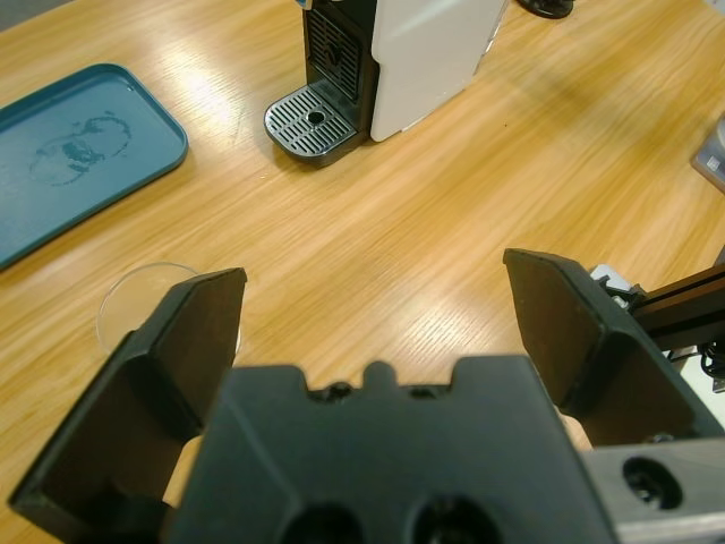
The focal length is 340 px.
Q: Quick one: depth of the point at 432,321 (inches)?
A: 13.0 inches
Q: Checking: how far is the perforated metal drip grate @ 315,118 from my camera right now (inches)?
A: 14.3 inches
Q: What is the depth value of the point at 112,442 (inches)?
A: 2.6 inches
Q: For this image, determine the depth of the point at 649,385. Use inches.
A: 2.6 inches
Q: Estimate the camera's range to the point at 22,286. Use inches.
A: 11.3 inches
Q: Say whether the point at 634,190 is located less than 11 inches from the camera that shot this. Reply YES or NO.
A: NO
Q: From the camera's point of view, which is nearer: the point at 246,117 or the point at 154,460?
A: The point at 154,460
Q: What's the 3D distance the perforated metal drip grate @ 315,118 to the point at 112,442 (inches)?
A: 14.6 inches
